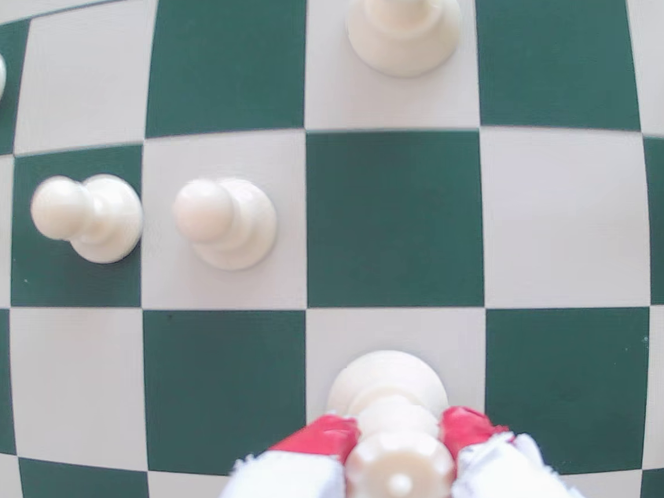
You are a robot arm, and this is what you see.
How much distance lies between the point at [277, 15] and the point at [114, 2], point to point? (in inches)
1.7 in
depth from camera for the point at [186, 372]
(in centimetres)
15.1 cm
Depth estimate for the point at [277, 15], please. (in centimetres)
15.4 cm
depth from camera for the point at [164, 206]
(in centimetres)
15.4 cm
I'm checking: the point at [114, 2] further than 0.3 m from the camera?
nope
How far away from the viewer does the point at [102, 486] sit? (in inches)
6.0 in
